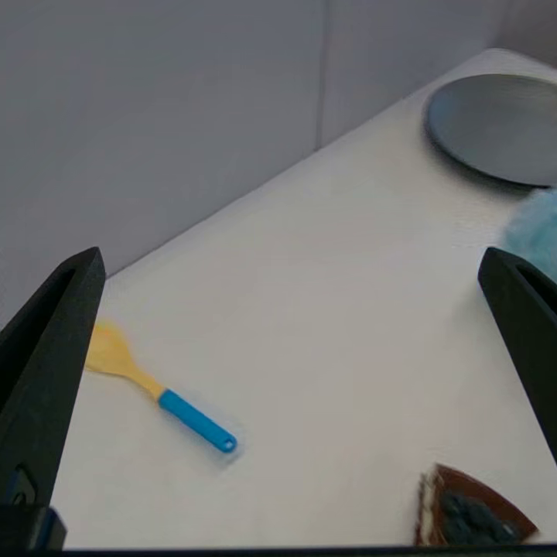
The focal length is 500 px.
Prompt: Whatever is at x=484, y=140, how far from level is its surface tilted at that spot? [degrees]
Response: 2

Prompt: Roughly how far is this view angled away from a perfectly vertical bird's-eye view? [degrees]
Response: 39

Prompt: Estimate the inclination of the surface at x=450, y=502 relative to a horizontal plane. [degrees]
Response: 13

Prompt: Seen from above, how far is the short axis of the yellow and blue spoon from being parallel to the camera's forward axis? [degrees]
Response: 42

